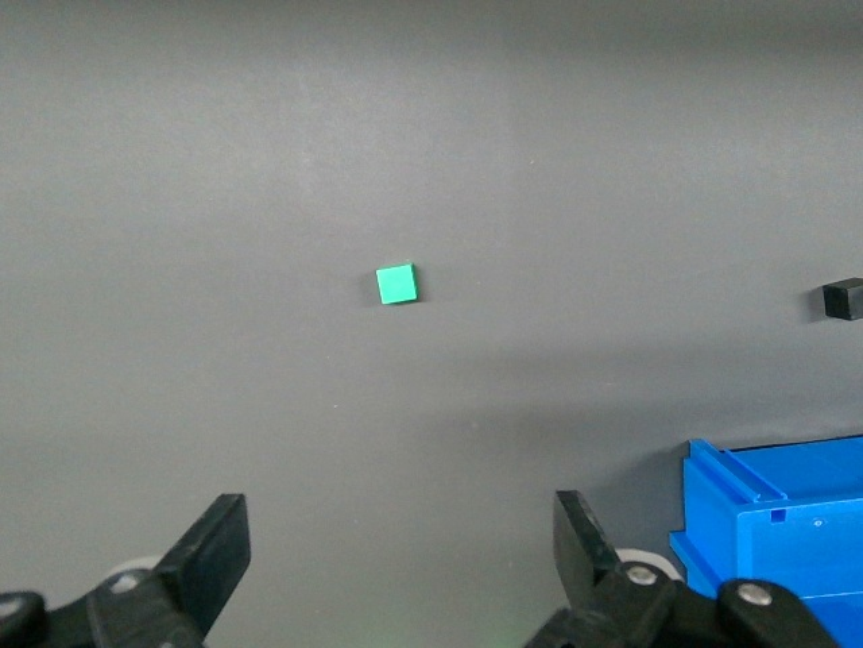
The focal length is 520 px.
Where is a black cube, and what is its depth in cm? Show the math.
Pixel: (843, 296)
Edge pixels: (842, 281), (842, 317)
Size in the image = 317 - 281 = 36 px
Real size ≈ 3.9 cm
Depth = focal length * real size / size in the image = 520 * 3.9 / 36 = 56.3 cm
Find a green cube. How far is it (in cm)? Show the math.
Pixel: (397, 282)
Edge pixels: (394, 265), (400, 301)
Size in the image = sqrt((400 - 394)^2 + (301 - 265)^2) = 36 px
Real size ≈ 3.8 cm
Depth = focal length * real size / size in the image = 520 * 3.8 / 36 = 54.9 cm
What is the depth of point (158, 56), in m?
0.524
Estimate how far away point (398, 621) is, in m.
0.645
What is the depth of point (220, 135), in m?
0.538
